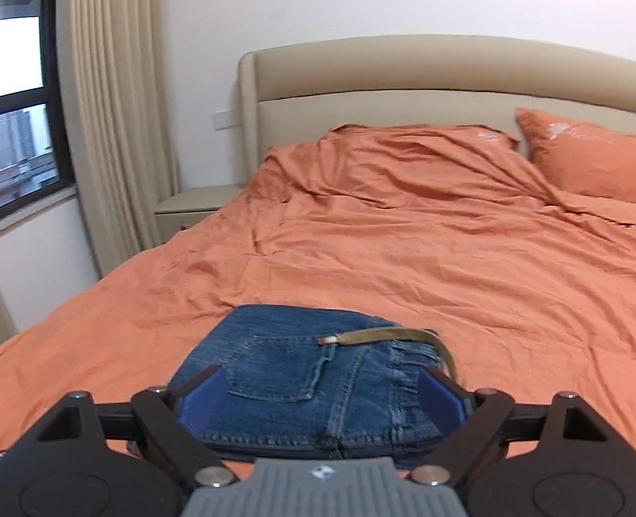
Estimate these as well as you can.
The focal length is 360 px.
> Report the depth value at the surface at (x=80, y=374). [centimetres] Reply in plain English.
Relative to the camera, the surface at (x=80, y=374) sits at a depth of 44.1 centimetres.
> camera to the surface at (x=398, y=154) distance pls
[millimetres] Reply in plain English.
The surface at (x=398, y=154) appears at a camera distance of 1098 millimetres.
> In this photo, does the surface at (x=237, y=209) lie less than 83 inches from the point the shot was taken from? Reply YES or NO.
YES
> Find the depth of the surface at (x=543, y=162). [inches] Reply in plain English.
The camera sees the surface at (x=543, y=162) at a depth of 42.4 inches.
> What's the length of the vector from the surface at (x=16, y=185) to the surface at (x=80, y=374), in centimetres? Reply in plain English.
A string stretched from the surface at (x=16, y=185) to the surface at (x=80, y=374) would measure 125.8 centimetres.
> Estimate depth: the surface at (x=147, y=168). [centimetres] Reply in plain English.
The surface at (x=147, y=168) appears at a camera distance of 156.3 centimetres.
